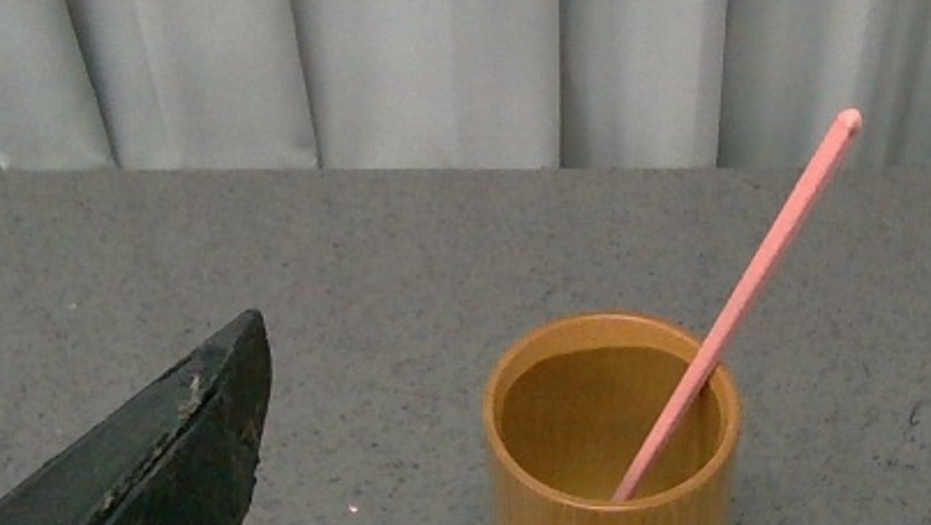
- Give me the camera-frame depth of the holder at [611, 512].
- Approximately 26 centimetres.
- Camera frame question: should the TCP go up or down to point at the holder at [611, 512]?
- Down.
